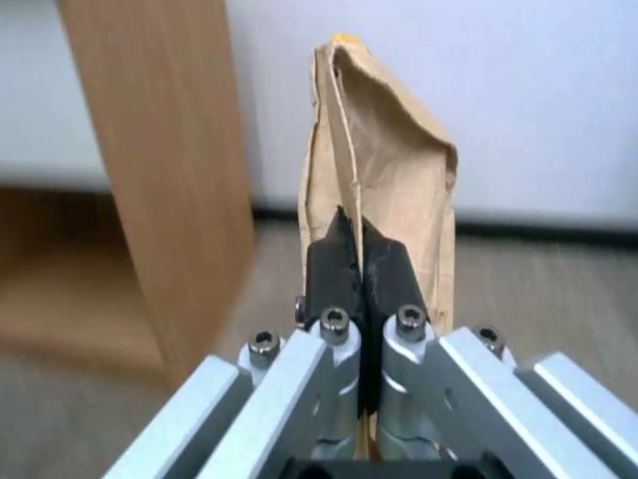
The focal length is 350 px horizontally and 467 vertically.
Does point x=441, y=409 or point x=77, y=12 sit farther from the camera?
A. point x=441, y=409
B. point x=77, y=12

B.

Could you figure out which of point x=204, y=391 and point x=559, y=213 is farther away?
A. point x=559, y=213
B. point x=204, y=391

A.

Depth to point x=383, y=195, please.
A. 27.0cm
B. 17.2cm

B.

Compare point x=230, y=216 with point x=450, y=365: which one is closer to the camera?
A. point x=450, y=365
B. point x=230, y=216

A.

